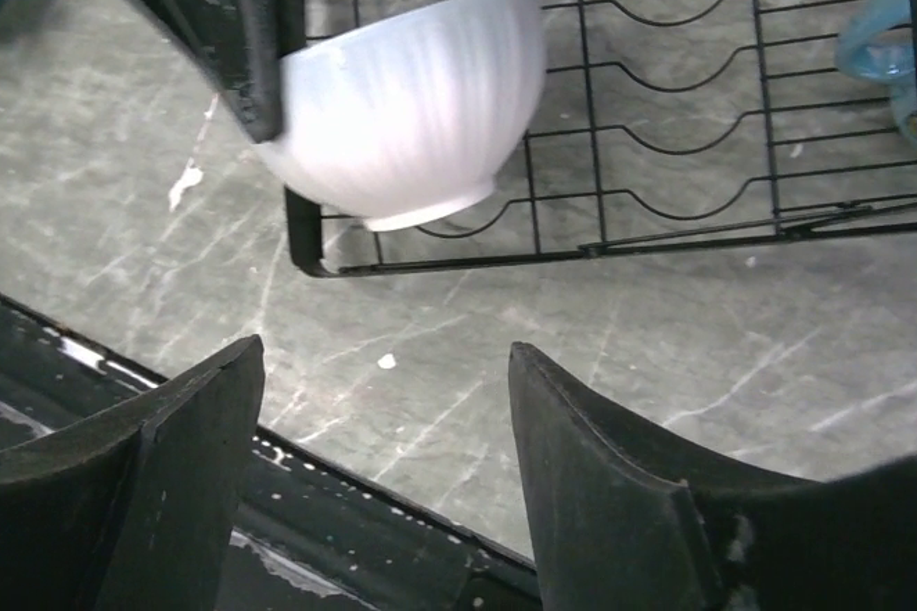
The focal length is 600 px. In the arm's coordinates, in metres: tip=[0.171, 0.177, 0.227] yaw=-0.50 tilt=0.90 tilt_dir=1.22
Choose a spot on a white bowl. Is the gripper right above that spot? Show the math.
White bowl: at (413, 92)
Where the gripper would land: (466, 313)
Error right in the image ≈ 0.003 m
Error up in the image ≈ 0.071 m
Image right, in the arm's axes = (cos(yaw), sin(yaw)) = (cos(-0.50), sin(-0.50)) = (0.878, -0.479)
Image up, in the arm's axes = (-sin(yaw), cos(yaw)) = (0.479, 0.878)
Move = error right × image right + error up × image up = 0.003 × (0.878, -0.479) + 0.071 × (0.479, 0.878) = (0.037, 0.061) m
New position = tip + move = (0.171, 0.177) + (0.037, 0.061) = (0.208, 0.238) m
Length of the move = √(0.037² + 0.061²) = 0.071 m
Lined up (within 0.02 m)? 0.071 ≥ 0.02, so no
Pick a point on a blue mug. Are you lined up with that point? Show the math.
Blue mug: at (877, 63)
Where the gripper would land: (466, 313)
Error right in the image ≈ 0.203 m
Error up in the image ≈ 0.122 m
Image right, in the arm's axes = (cos(yaw), sin(yaw)) = (cos(-0.50), sin(-0.50)) = (0.878, -0.479)
Image up, in the arm's axes = (-sin(yaw), cos(yaw)) = (0.479, 0.878)
Move = error right × image right + error up × image up = 0.203 × (0.878, -0.479) + 0.122 × (0.479, 0.878) = (0.237, 0.010) m
New position = tip + move = (0.171, 0.177) + (0.237, 0.010) = (0.408, 0.187) m
Length of the move = √(0.237² + 0.010²) = 0.237 m
Lined up (within 0.02 m)? 0.237 ≥ 0.02, so no
